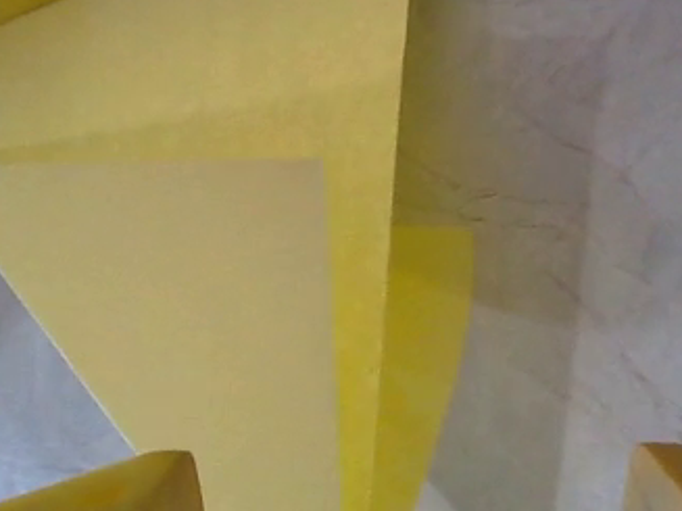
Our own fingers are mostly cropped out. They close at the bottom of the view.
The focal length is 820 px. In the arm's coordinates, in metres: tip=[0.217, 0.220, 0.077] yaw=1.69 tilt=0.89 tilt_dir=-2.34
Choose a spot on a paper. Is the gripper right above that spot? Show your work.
Paper: pixel (163, 149)
Spot straight below the gripper: (643, 435)
Error right in the picture ≈ -0.071 m
Error up in the picture ≈ 0.054 m
Picture right, in the arm's axes = (cos(yaw), sin(yaw)) = (cos(1.69), sin(1.69)) = (-0.119, 0.993)
Picture up, in the arm's axes = (-sin(yaw), cos(yaw)) = (-0.993, -0.119)
Move = error right × picture right + error up × picture up = -0.071 × (-0.119, 0.993) + 0.054 × (-0.993, -0.119) = (-0.045, -0.077) m
Target = tip + move = (0.217, 0.220) + (-0.045, -0.077) = (0.172, 0.143) m
Length of the move = √((-0.045)² + (-0.077)²) = 0.089 m
Lined up (within 0.02 m)? 0.089 ≥ 0.02, so no
